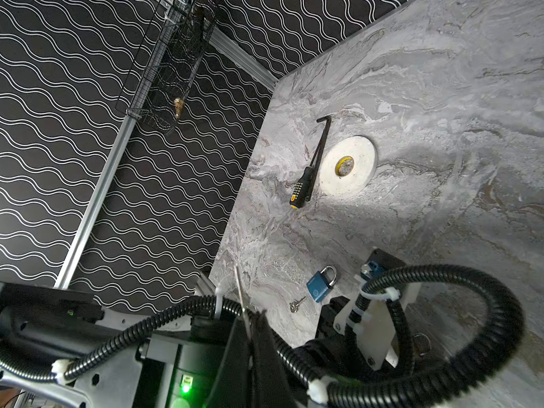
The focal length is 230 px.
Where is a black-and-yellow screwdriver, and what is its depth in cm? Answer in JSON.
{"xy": [301, 196], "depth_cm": 50.0}
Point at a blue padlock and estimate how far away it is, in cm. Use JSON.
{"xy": [319, 286], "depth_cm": 39.0}
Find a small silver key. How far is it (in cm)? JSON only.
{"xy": [294, 305], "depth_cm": 43.4}
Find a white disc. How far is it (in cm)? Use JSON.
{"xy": [353, 153], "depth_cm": 43.2}
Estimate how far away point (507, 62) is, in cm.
29.3
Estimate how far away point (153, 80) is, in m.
0.691
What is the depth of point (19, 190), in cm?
56.3
